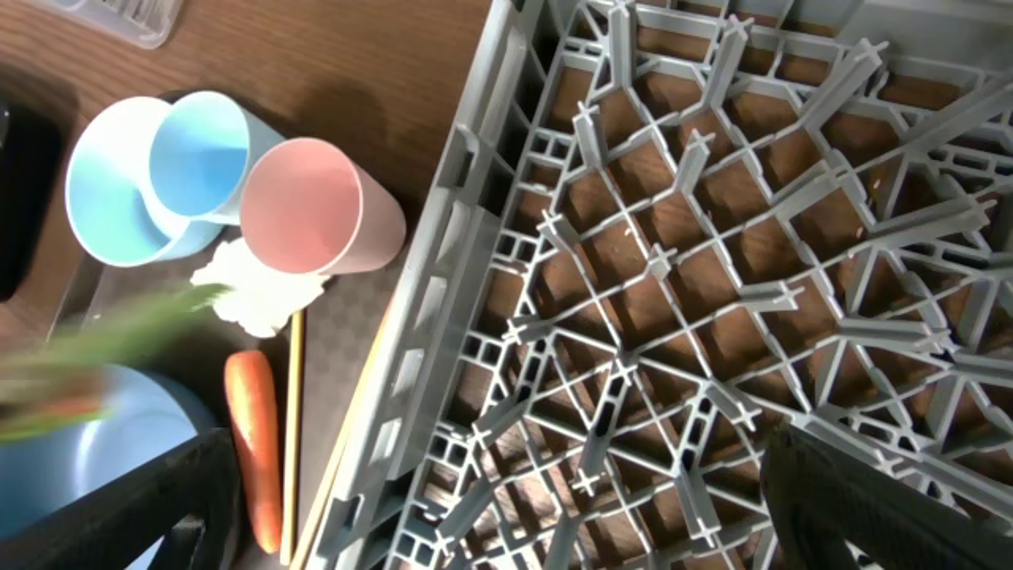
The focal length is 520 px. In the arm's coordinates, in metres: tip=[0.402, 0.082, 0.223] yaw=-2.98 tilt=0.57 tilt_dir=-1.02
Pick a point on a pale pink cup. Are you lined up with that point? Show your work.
Pale pink cup: pixel (322, 219)
Where the gripper would land: (589, 374)
Gap right in the image ≈ -0.161 m
Gap up in the image ≈ 0.094 m
Image right, in the arm's axes = (cos(yaw), sin(yaw)) = (cos(-2.98), sin(-2.98)) = (-0.987, -0.161)
Image up, in the arm's axes = (-sin(yaw), cos(yaw)) = (0.161, -0.987)
Move = gap right · image right + gap up · image up = -0.161 · (-0.987, -0.161) + 0.094 · (0.161, -0.987) = (0.174, -0.067) m
New position = tip + move = (0.402, 0.082) + (0.174, -0.067) = (0.576, 0.015) m
Distance to move = √(0.174² + (-0.067)²) = 0.186 m
Lined up (within 0.02 m)? 0.186 ≥ 0.02, so no
